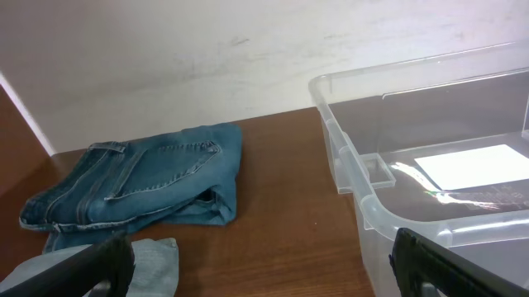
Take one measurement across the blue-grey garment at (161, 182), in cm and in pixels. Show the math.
Actual size ≈ 29.8 cm
Edge pixels: (25, 204), (237, 171)
Size in pixels = √((237 - 25)² + (204 - 171)²) = 215 px
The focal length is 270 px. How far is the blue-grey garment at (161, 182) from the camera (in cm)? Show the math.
Distance = focal length × actual size / size in pixels = 270 × 29.8 / 215 = 37.4 cm
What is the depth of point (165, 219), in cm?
37.5
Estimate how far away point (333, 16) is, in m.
0.527
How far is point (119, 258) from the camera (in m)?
0.086
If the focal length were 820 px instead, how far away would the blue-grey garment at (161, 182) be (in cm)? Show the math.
Distance = focal length × actual size / size in pixels = 820 × 29.8 / 215 = 113.7 cm
